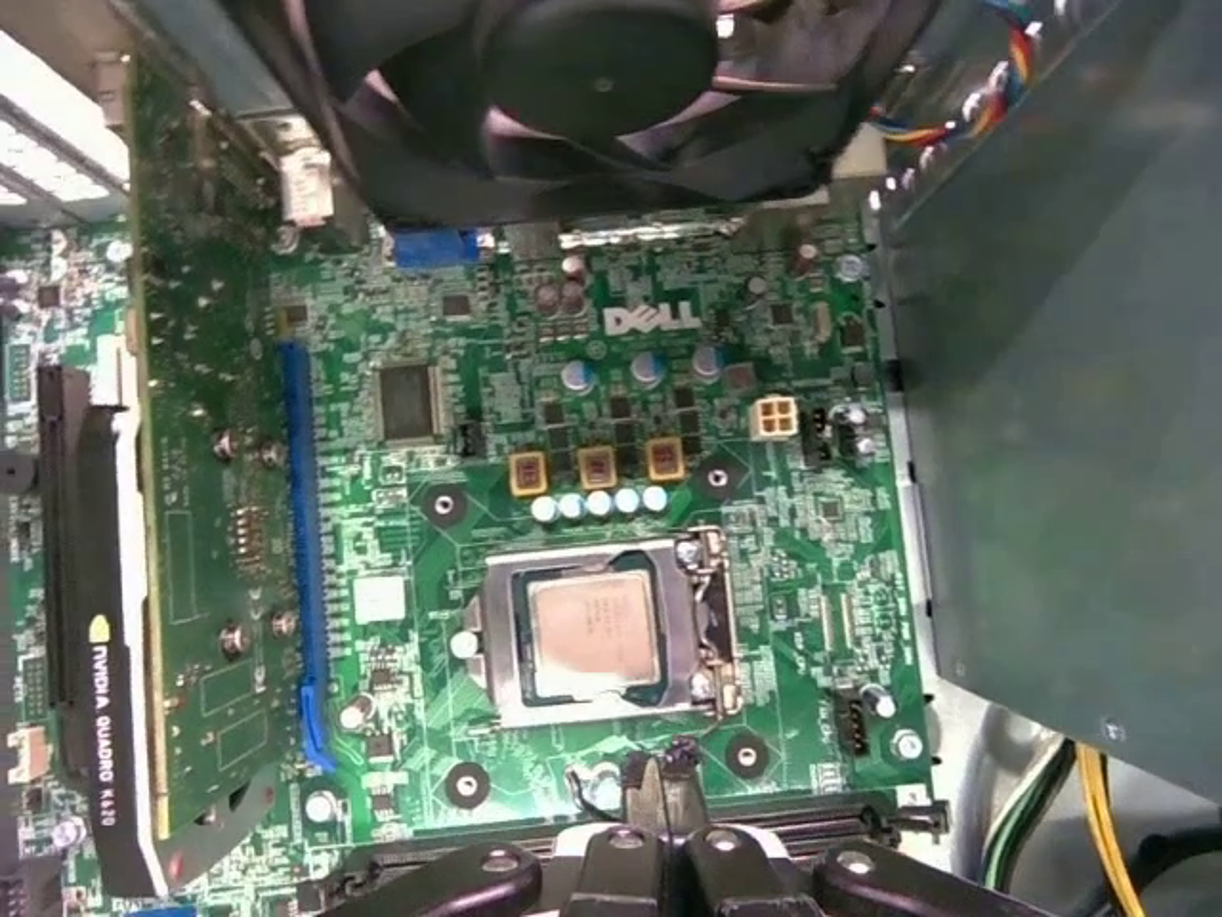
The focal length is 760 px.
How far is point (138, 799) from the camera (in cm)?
13.2
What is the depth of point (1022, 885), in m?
0.211
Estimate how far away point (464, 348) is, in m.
0.211
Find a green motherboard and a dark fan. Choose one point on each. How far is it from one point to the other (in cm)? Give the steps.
Green motherboard: pixel (608, 535), depth: about 20.6 cm
Dark fan: pixel (468, 113), depth: about 13.5 cm
Offset across the image: about 8.6 cm
Depth offset = 20.6 - 13.5 = 7.1 cm
Straight-line distance = sqrt(offset across the image^2 + depth offset^2) = sqrt(8.6^2 + 7.1^2) = 11.2 cm
